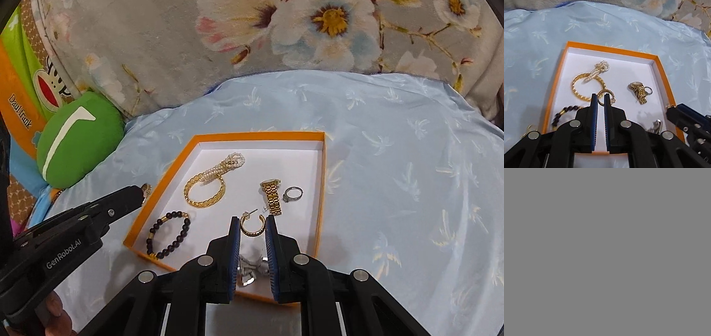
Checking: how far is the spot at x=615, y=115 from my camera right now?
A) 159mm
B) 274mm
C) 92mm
C
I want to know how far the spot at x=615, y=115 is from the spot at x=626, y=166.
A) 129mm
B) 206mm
A
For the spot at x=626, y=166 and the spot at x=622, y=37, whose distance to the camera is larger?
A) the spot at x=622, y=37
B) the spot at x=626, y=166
A
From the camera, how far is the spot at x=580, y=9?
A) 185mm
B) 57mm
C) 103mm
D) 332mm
D
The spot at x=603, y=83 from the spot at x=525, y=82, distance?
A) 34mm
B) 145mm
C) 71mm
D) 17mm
B
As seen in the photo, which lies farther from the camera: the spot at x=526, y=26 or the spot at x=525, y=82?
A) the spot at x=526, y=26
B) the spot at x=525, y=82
A
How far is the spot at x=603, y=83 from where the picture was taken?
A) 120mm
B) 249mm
B
